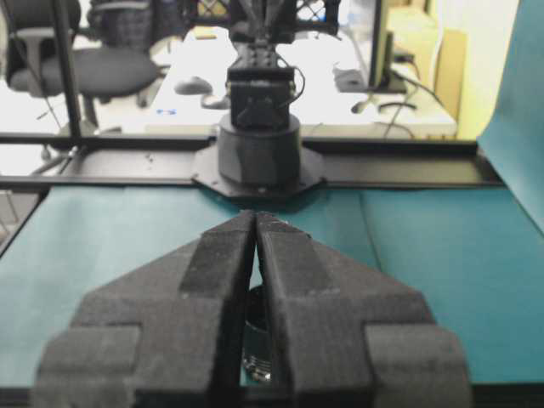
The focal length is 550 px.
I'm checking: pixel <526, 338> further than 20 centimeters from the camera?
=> yep
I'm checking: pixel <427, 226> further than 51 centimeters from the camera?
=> yep
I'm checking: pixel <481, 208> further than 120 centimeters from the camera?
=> nope
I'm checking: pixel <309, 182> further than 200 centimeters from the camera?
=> nope
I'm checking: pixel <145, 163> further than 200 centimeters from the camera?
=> nope
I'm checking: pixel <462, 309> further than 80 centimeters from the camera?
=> nope
